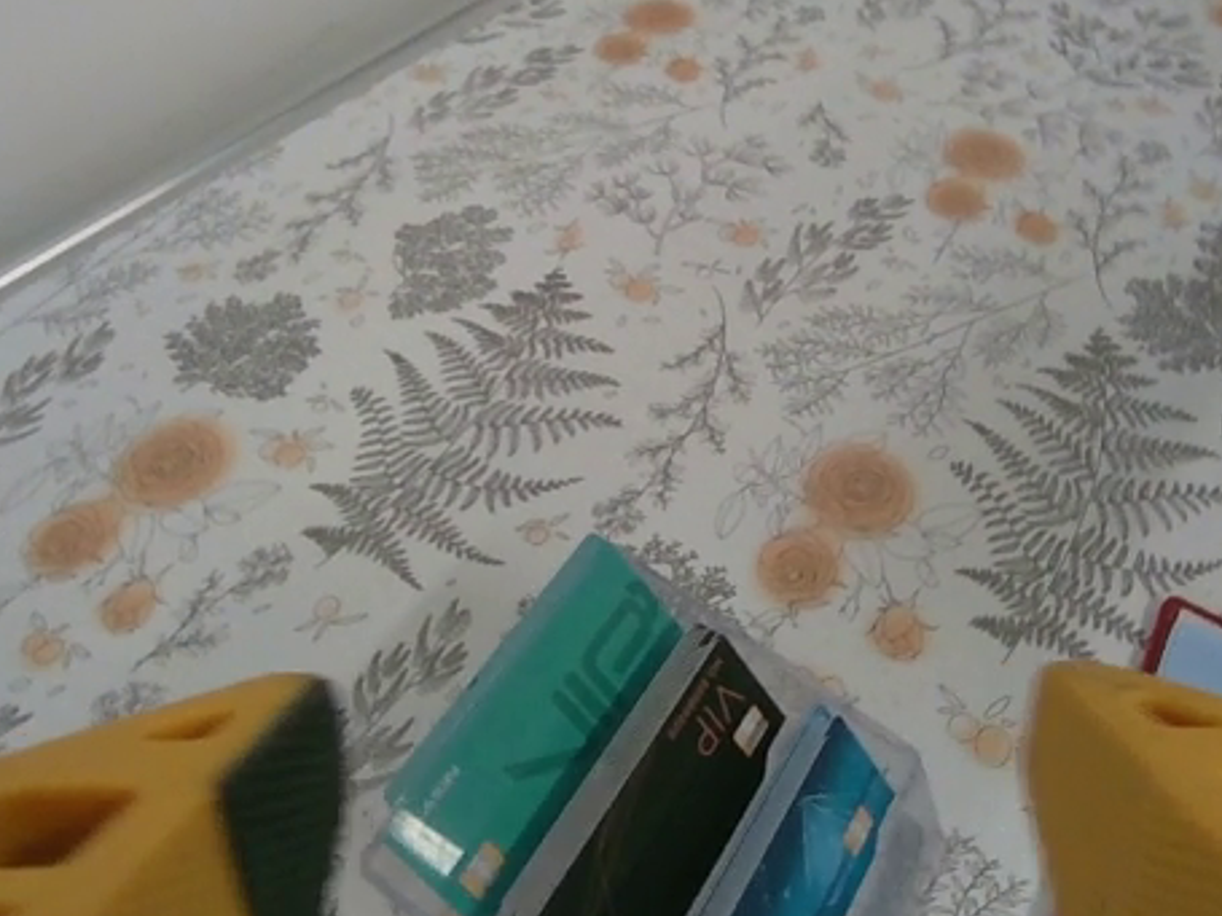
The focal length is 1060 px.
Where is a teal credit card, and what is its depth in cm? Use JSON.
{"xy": [484, 785], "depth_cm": 25.2}
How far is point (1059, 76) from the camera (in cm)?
57.1
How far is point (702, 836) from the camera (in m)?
0.264
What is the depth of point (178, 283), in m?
0.452
